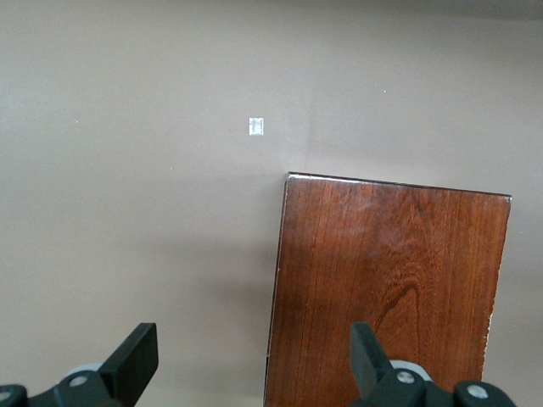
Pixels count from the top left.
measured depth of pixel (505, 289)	23 in.
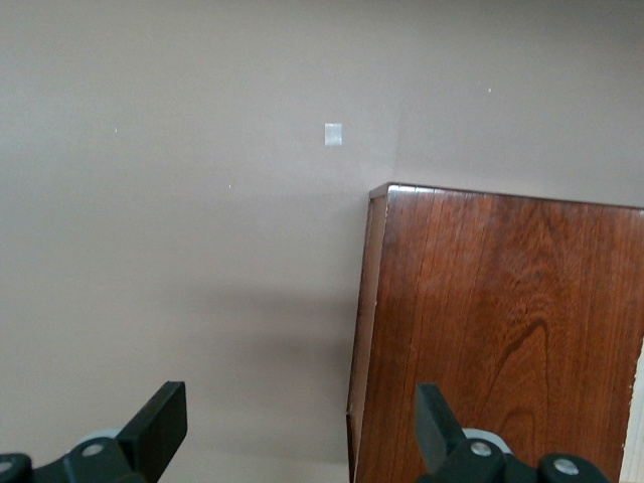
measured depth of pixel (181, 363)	23 in.
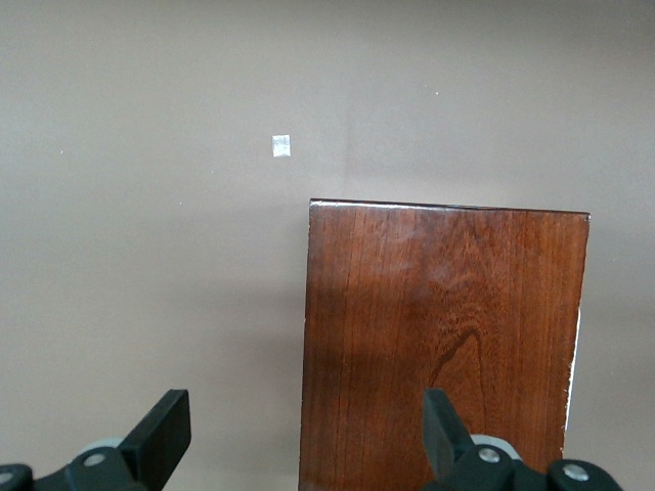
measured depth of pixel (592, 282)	23 in.
